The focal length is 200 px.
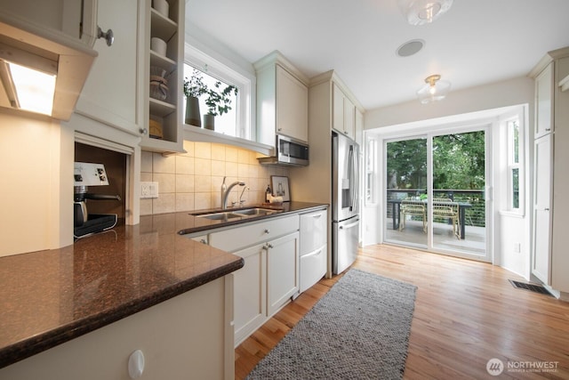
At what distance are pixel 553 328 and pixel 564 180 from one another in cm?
136

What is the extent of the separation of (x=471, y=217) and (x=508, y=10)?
2705mm

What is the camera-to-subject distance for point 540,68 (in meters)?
2.16

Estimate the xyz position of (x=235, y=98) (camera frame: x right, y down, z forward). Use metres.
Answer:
(-0.54, -1.01, 2.20)

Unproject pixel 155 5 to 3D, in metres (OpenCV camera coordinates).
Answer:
(-0.84, -1.19, 1.30)

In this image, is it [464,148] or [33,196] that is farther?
[464,148]

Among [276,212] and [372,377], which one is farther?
[276,212]

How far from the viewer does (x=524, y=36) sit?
1770 mm

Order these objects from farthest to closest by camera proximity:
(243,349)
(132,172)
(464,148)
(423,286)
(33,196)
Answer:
(464,148) → (423,286) → (243,349) → (132,172) → (33,196)

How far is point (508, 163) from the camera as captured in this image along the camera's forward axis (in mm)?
2746

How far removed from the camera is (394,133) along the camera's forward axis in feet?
12.0

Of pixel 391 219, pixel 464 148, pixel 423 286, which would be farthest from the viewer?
pixel 391 219

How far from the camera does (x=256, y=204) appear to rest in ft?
7.46

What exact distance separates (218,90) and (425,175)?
344cm

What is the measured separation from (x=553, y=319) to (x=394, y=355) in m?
1.53

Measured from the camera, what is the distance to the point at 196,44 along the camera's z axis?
1.73 m

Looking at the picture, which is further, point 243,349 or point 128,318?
point 243,349

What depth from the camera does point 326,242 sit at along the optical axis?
2.39 metres

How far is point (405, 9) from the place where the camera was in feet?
4.23

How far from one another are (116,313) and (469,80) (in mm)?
3732

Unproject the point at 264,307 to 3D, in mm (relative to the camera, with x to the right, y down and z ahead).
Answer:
(-152, 891, 1523)

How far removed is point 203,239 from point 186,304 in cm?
64

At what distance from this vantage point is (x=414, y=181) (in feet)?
11.6
